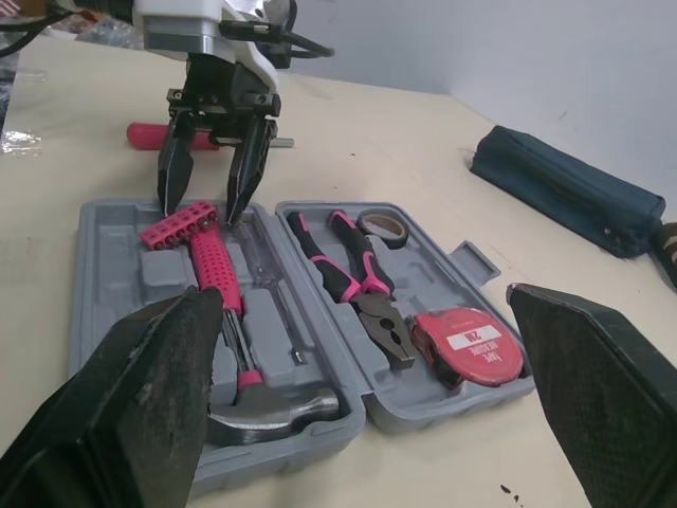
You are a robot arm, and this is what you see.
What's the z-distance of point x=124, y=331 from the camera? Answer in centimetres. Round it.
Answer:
Approximately 7 cm
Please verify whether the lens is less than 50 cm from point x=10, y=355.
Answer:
Yes
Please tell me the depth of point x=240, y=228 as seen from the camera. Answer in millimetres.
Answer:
Approximately 302 mm
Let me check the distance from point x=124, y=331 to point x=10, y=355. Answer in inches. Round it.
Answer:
Approximately 7 in
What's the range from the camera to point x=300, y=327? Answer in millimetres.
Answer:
Approximately 236 mm
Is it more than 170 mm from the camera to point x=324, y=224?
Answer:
Yes
